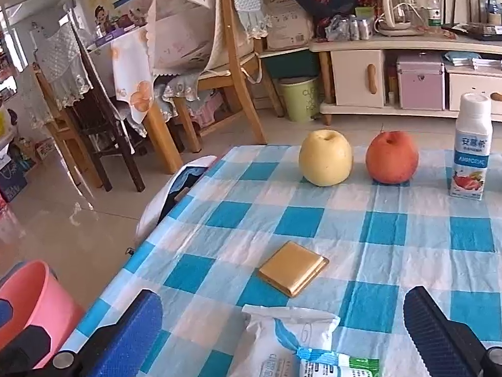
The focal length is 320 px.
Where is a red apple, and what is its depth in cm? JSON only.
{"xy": [392, 156], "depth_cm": 40.4}
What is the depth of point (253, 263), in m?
0.38
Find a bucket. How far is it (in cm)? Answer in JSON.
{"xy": [299, 92], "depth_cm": 161.0}
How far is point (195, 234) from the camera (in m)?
0.44
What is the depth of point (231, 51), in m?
1.31
